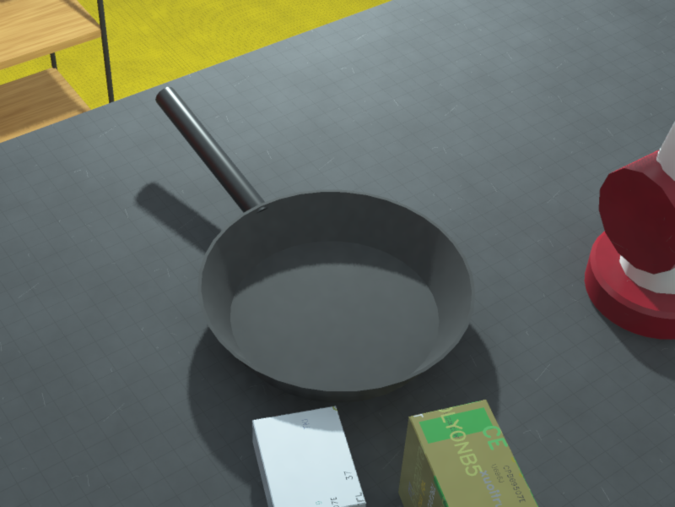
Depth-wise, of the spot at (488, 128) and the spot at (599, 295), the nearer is the spot at (599, 295).
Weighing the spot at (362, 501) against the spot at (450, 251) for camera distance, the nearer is the spot at (362, 501).
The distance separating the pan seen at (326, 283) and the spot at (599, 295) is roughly 24.6cm.
